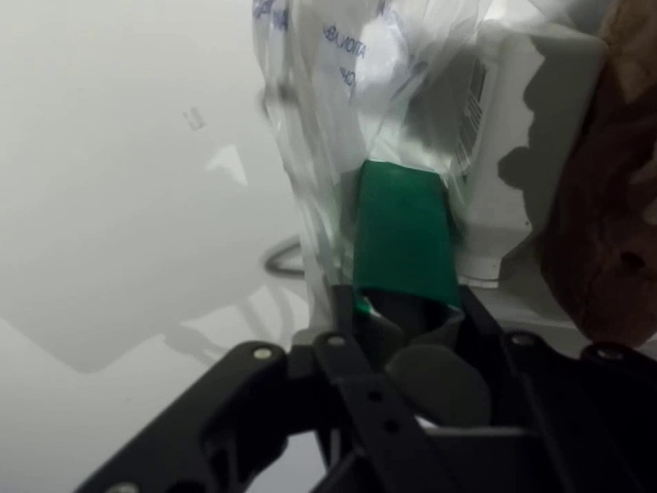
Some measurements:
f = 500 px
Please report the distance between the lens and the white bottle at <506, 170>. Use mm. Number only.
177

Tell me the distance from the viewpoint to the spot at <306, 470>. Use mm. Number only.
371

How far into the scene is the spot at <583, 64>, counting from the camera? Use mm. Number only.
158

